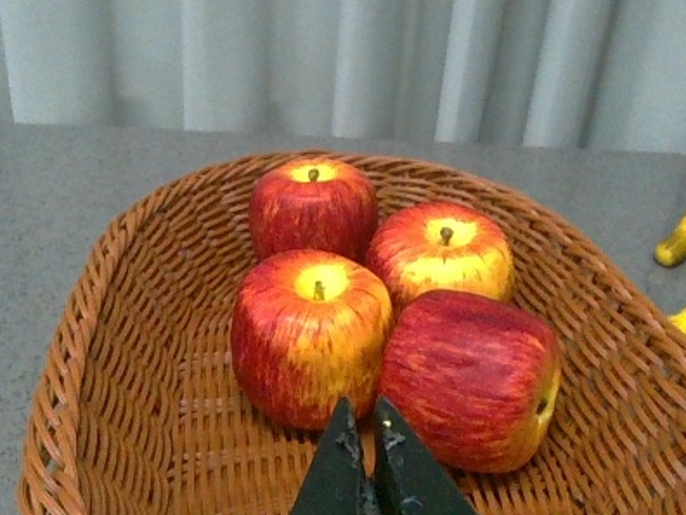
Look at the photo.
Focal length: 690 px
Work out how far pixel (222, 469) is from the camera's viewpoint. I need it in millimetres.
272 millimetres
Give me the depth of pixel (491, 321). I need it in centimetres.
25.7 centimetres
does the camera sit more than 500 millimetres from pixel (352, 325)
No
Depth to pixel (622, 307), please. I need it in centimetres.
30.3 centimetres
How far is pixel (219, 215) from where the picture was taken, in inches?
15.6 inches
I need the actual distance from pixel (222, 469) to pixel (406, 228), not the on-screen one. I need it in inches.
5.4 inches
